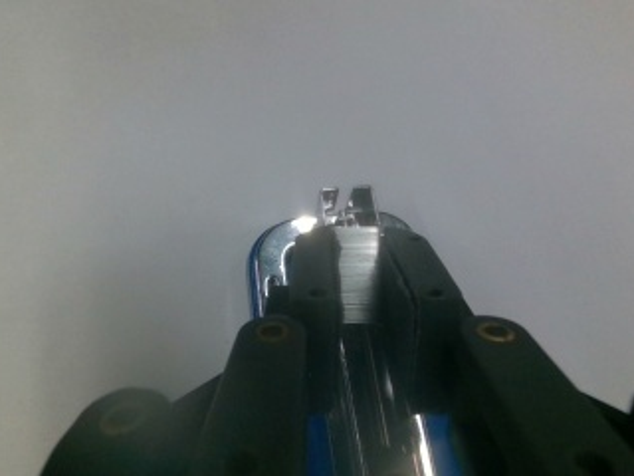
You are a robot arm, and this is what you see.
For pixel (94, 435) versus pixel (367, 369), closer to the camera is pixel (94, 435).
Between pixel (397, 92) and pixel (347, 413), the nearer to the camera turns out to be pixel (347, 413).
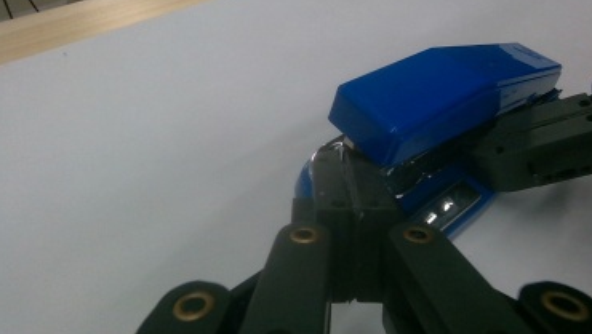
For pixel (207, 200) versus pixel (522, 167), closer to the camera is pixel (522, 167).
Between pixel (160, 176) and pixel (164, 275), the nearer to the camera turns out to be pixel (164, 275).
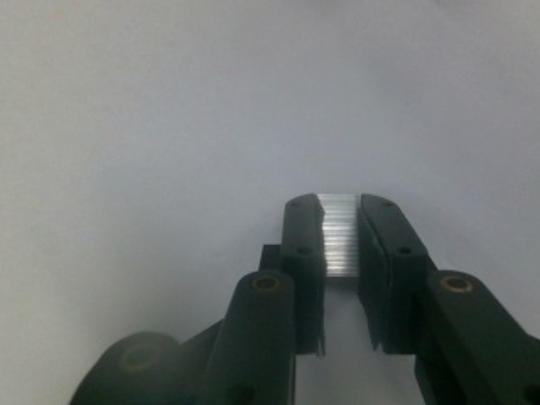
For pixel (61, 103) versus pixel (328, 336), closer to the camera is pixel (328, 336).
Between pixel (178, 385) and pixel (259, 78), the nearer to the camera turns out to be pixel (178, 385).
